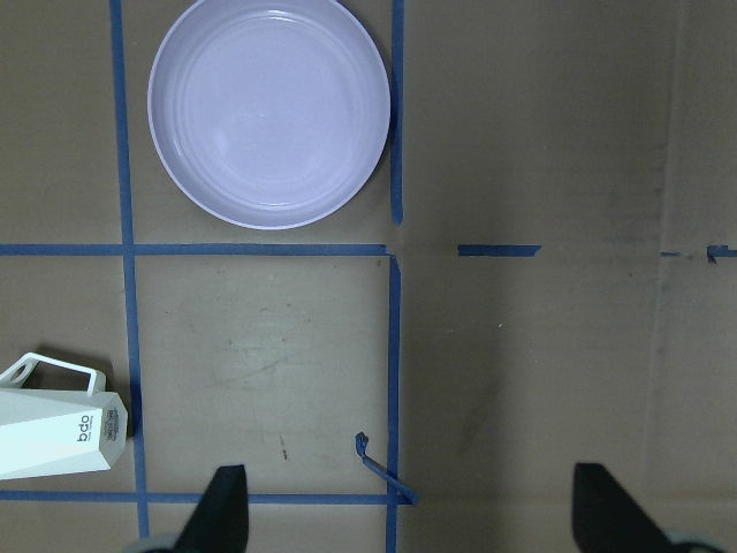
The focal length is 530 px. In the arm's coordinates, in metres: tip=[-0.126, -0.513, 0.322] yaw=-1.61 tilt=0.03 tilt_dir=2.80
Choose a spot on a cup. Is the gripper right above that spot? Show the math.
Cup: pixel (58, 431)
Going straight down, the gripper lands at: (388, 295)
Gap right in the image ≈ -0.273 m
Gap up in the image ≈ -0.100 m
Image right, in the arm's axes = (cos(yaw), sin(yaw)) = (cos(-1.61), sin(-1.61)) = (-0.039, -0.999)
Image up, in the arm's axes = (-sin(yaw), cos(yaw)) = (0.999, -0.039)
Move = gap right × image right + gap up × image up = -0.273 × (-0.039, -0.999) + (-0.100) × (0.999, -0.039) = (-0.089, 0.277) m
New position = tip + move = (-0.126, -0.513) + (-0.089, 0.277) = (-0.215, -0.236) m
Distance to move = √((-0.089)² + 0.277²) = 0.291 m
Lined up (within 0.02 m)? 0.291 ≥ 0.02, so no
